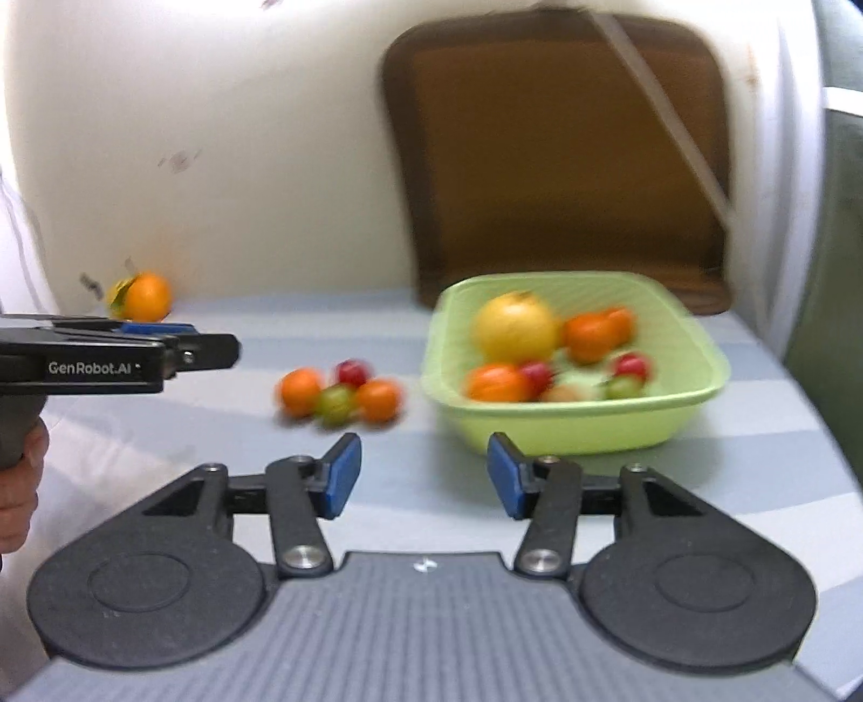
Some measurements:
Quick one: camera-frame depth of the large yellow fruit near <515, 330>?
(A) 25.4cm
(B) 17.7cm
A
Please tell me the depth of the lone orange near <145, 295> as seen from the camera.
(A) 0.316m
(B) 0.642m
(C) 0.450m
C
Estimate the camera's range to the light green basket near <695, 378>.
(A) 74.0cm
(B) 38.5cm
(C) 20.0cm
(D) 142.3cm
C
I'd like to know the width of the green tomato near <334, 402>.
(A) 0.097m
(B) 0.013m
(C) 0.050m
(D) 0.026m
D
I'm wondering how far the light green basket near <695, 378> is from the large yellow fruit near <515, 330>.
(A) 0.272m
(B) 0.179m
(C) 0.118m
C
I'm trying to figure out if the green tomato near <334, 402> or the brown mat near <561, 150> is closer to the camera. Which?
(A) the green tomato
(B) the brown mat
A
